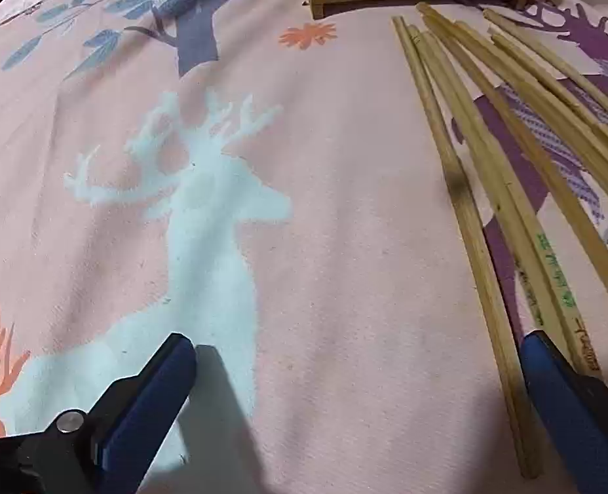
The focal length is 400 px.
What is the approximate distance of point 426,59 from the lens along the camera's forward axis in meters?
0.170

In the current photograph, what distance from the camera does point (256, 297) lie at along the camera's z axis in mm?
126

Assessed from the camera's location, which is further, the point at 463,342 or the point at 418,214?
the point at 418,214

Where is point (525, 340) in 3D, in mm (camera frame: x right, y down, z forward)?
(64, 29, 103)

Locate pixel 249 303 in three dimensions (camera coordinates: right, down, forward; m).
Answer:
(-0.017, 0.018, 0.126)

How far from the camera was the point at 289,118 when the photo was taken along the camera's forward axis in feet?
0.528

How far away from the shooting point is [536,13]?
19.2cm

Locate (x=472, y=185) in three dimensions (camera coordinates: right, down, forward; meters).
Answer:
(0.061, -0.022, 0.136)

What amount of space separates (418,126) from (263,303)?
0.092m

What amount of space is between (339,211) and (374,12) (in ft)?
0.450

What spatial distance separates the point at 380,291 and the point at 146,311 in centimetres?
7.7

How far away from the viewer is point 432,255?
0.126 m

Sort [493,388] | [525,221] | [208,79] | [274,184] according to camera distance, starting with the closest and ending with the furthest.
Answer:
[493,388] → [525,221] → [274,184] → [208,79]

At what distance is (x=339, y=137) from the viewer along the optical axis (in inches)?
6.04

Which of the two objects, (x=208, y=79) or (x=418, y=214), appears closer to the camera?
(x=418, y=214)

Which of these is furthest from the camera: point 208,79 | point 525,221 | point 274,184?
point 208,79

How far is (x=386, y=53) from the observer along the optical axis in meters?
0.178

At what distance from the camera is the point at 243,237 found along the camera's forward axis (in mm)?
137

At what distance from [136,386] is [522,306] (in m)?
0.114

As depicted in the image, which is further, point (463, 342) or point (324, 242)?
point (324, 242)

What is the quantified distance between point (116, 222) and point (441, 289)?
121mm

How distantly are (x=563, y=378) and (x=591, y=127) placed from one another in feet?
0.417

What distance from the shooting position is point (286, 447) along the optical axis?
0.104 m
